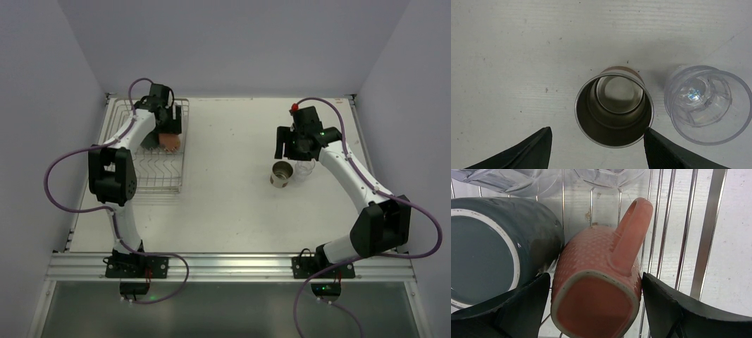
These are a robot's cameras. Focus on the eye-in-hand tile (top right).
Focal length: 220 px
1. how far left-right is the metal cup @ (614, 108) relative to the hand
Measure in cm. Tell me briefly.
Estimate: 2.4 cm right.
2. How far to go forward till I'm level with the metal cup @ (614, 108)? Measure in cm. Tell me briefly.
Close to 9.9 cm.
